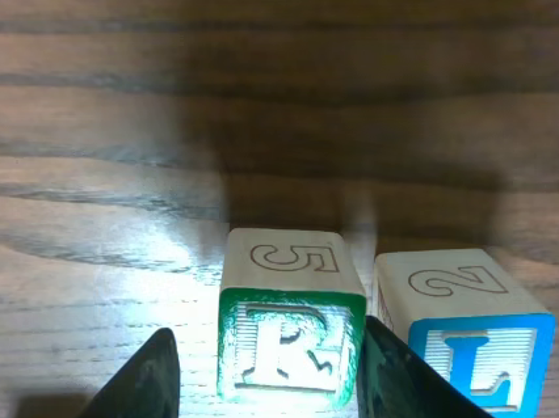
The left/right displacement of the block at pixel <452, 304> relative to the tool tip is 42 millimeters right.
